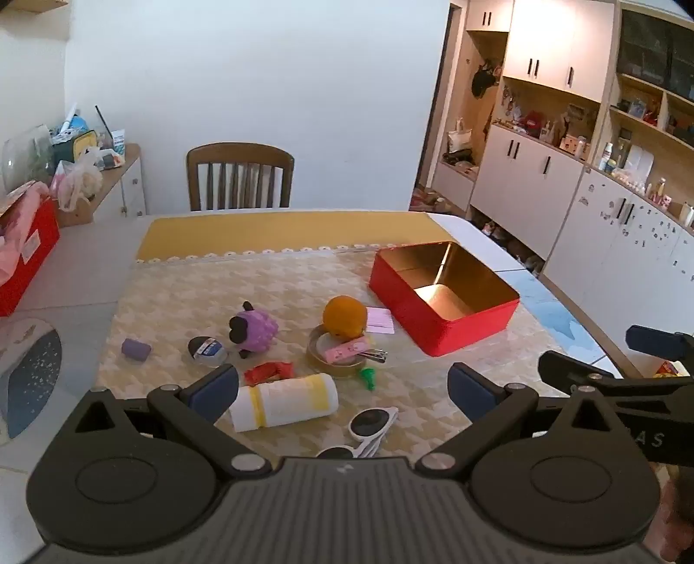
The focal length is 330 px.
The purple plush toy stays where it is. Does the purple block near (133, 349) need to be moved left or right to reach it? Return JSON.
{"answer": "right"}

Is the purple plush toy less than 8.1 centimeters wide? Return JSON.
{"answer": true}

